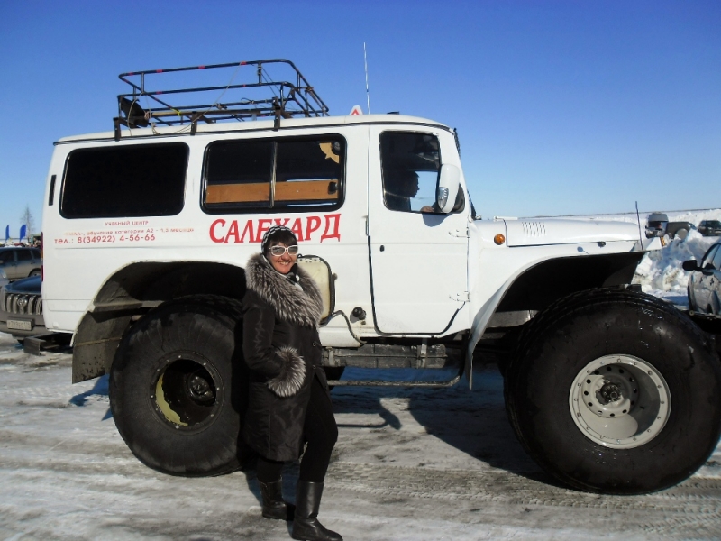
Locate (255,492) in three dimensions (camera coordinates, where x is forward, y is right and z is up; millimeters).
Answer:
(3859, -737, -1560)

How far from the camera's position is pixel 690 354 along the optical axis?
138 inches

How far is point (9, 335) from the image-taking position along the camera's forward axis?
1126 cm

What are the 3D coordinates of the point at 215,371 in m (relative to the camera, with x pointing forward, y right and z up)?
(4.00, -1.05, -0.73)

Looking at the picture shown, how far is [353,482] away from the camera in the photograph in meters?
3.96

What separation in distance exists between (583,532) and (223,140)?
12.1 ft

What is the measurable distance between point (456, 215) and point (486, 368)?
338 cm

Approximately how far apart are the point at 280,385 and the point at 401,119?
227 centimetres

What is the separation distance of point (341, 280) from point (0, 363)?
707 centimetres

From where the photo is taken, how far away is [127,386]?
162 inches

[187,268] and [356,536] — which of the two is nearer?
[356,536]

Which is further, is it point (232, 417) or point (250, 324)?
point (232, 417)

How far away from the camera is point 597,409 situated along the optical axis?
3721 millimetres

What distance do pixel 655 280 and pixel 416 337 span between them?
45.2 ft

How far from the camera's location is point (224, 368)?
397 cm

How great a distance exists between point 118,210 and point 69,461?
2.07 m

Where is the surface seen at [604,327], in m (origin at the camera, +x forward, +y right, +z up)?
(3.60, 1.60, -0.37)

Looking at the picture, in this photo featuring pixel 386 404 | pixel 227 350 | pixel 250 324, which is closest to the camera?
pixel 250 324

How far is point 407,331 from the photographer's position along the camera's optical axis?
163 inches

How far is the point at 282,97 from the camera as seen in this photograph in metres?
4.64

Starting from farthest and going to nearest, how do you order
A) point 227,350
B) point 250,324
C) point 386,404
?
point 386,404 → point 227,350 → point 250,324

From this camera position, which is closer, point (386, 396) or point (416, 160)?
point (416, 160)

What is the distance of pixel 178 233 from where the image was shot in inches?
169
